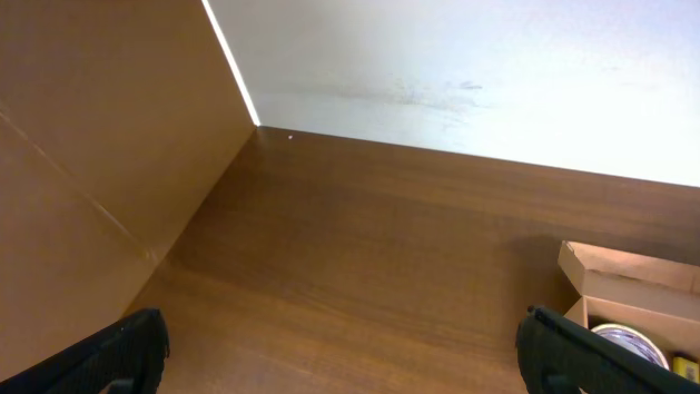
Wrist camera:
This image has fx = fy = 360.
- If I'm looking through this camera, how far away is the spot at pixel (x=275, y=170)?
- It's roughly 83.8 cm from the lens.
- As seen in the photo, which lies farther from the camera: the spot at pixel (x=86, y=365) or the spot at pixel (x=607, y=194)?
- Probably the spot at pixel (x=607, y=194).
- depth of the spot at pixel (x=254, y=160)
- The camera is 87.0 cm from the spot at pixel (x=254, y=160).
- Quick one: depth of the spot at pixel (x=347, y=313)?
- 60.1 cm, roughly.
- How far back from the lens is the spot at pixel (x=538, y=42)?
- I'd say 57.5 cm.
